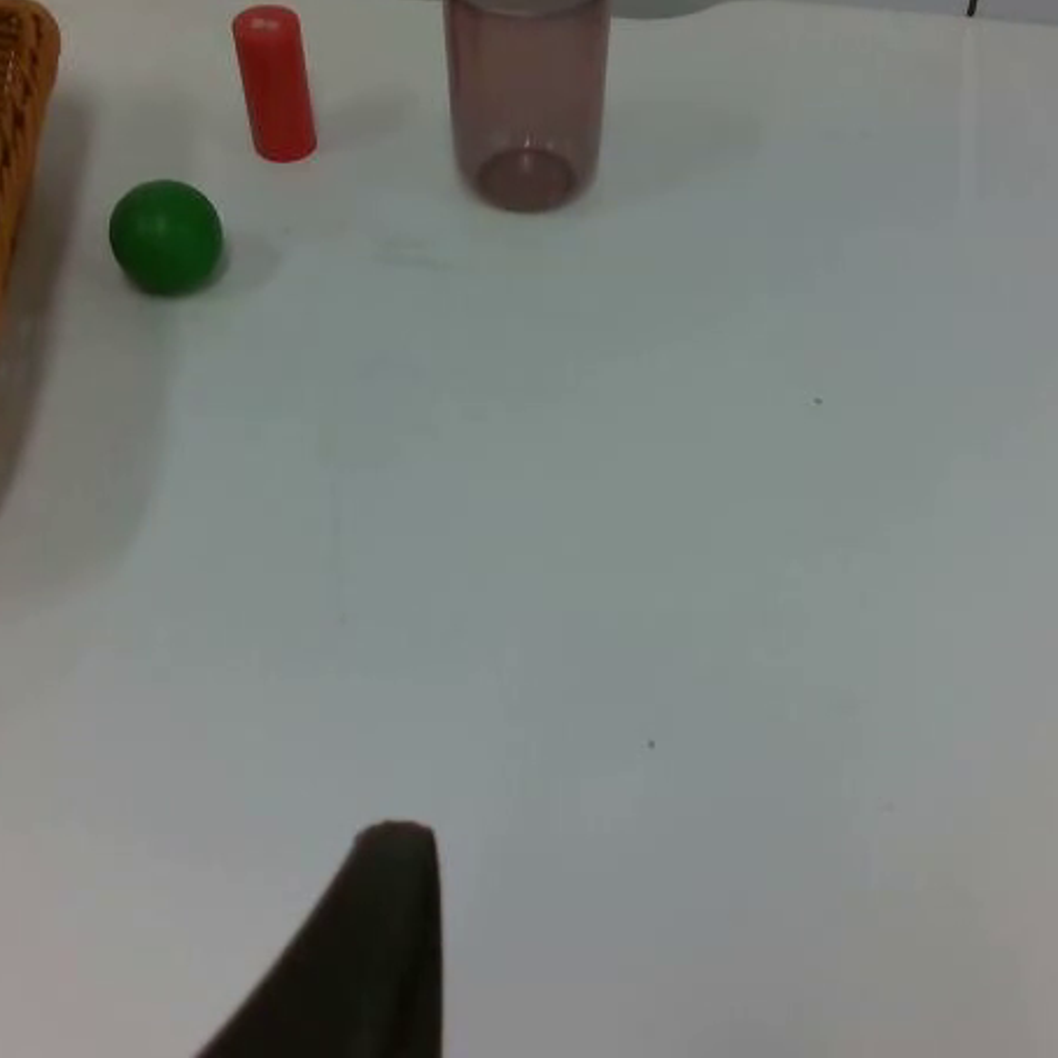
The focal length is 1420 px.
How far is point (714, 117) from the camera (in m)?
0.678
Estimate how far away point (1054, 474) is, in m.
0.520
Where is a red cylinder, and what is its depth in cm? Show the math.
Location: (269, 38)
Edges: (263, 5), (286, 162)
Span in the image = sqrt((286 - 263)^2 + (162 - 5)^2) = 159 px
Actual span: about 6.8 cm
Distance from the camera = focal length * actual span / span in the image = 1420 * 6.8 / 159 = 60.7 cm
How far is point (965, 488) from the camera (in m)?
0.516
